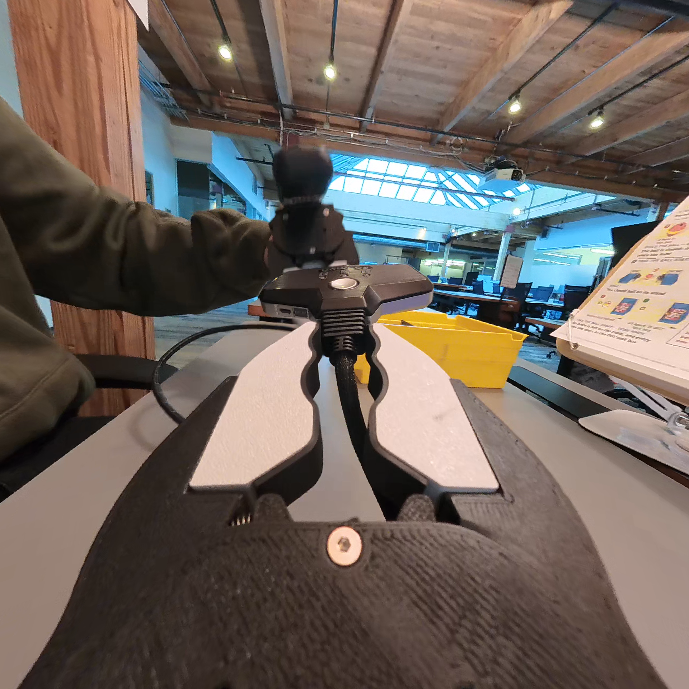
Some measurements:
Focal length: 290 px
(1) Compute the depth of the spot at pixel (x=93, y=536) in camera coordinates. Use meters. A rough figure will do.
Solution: 0.17m
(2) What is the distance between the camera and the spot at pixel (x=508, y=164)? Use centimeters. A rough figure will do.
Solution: 476cm
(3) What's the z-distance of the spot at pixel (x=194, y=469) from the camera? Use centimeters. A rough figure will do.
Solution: 7cm
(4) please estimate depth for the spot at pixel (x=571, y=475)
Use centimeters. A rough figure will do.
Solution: 29cm
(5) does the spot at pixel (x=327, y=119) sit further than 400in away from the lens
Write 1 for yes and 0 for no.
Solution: 0
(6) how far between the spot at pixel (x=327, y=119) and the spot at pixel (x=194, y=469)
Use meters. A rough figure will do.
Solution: 5.89m
